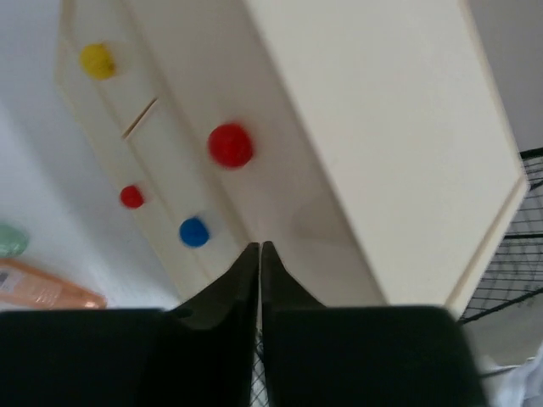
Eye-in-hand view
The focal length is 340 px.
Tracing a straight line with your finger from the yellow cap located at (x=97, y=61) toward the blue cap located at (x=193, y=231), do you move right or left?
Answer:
Right.
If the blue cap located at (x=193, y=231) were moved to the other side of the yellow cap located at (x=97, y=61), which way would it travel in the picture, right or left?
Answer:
Left.
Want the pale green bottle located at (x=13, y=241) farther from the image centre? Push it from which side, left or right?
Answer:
Right.
